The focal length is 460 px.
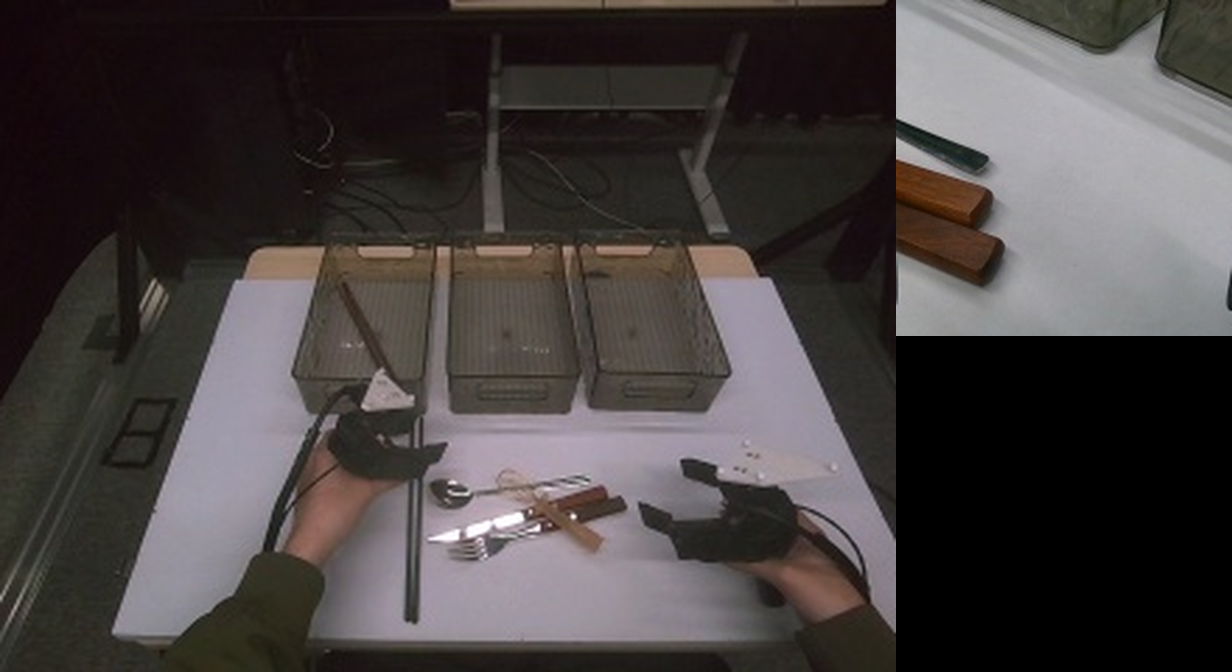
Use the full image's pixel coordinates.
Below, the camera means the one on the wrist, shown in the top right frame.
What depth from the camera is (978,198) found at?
154 mm

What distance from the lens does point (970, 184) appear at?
159 mm

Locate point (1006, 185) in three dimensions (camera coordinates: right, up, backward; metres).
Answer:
(-0.022, -0.007, -0.172)

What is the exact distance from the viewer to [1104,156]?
18.4 cm

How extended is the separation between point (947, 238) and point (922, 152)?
53 mm

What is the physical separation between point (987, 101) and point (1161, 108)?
3.01 inches

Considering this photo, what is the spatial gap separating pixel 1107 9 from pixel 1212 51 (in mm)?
52

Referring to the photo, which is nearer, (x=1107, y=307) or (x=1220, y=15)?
(x=1107, y=307)

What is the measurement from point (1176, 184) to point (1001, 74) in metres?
0.098

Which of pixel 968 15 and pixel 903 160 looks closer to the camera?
pixel 903 160

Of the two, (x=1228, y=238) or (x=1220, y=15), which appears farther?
(x=1220, y=15)

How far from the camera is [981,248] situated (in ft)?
0.465

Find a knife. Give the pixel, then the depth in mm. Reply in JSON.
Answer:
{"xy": [899, 179], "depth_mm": 160}

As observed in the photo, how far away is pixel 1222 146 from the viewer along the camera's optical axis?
0.622 feet

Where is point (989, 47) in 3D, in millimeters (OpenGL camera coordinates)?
(-39, 61, -235)

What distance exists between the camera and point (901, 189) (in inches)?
6.17

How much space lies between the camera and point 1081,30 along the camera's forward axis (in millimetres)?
228

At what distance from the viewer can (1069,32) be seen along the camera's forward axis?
233mm
